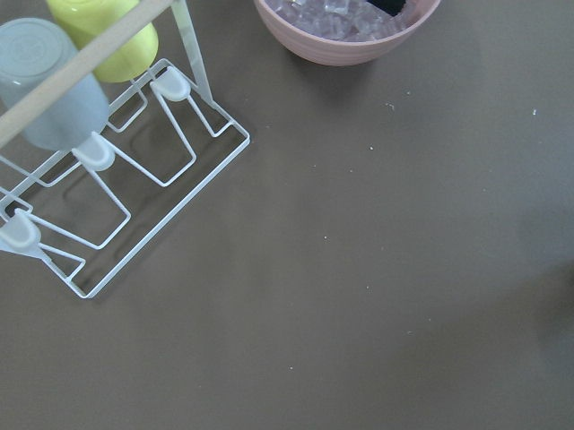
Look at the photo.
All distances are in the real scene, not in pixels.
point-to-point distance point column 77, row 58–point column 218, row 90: 20 cm
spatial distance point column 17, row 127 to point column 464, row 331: 42 cm
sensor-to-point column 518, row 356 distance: 42 cm
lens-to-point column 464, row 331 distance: 42 cm
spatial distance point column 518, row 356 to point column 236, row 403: 28 cm
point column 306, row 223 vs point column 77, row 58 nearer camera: Point column 77, row 58
